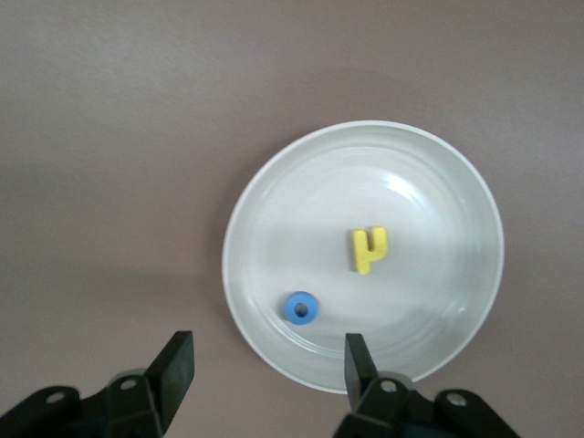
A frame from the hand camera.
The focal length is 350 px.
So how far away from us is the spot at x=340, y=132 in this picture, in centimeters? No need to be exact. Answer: About 23 centimeters from the camera.
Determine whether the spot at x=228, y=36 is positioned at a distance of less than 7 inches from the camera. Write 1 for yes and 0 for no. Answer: 0
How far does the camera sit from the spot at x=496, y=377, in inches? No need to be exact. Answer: Somewhere near 12 inches.
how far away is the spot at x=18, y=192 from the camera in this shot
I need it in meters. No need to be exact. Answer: The depth is 0.25 meters.
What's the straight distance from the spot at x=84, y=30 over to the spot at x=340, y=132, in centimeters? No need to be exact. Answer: Best guess: 18 centimeters.
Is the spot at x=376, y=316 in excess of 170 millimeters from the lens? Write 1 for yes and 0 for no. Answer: 1
